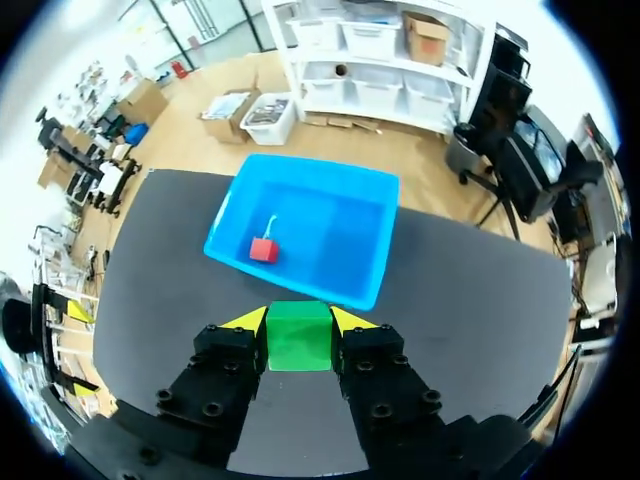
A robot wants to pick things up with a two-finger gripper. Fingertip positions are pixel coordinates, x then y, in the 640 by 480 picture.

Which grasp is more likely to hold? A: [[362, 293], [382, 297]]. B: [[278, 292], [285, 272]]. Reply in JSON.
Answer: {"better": "B", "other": "off_balance"}

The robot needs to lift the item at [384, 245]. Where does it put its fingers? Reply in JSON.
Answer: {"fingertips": [[275, 292], [283, 269]]}

